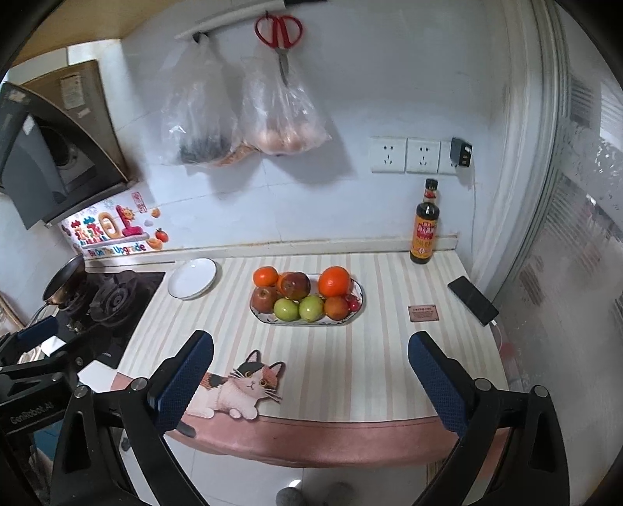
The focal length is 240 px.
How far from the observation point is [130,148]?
20.35 inches

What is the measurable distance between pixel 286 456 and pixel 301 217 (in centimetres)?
58.6

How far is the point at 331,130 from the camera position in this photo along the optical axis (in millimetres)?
492

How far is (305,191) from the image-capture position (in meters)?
0.61

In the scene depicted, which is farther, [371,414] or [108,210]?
[108,210]

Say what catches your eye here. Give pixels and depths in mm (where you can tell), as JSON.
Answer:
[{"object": "empty white plate", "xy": [192, 277], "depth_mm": 724}, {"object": "sauce bottle", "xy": [425, 230], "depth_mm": 574}, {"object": "small card", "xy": [424, 313], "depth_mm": 531}, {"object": "oval glass dish", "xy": [359, 297]}, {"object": "phone", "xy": [472, 299], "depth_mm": 520}]

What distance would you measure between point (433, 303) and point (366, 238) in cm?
27.1

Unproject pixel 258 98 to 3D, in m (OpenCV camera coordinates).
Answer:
(-0.096, -0.312, 0.369)

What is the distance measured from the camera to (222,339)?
0.55m

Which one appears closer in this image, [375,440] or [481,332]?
[375,440]

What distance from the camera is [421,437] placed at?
324 millimetres

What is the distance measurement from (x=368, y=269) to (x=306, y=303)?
229mm

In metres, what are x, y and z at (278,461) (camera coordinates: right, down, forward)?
(-0.061, 0.380, 0.349)

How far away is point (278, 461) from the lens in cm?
35.1

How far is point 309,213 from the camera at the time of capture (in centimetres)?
66.1

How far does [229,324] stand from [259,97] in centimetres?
52.3

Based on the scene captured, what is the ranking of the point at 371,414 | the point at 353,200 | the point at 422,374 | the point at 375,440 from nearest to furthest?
1. the point at 422,374
2. the point at 375,440
3. the point at 371,414
4. the point at 353,200

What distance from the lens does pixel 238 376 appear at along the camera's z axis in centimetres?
47.1
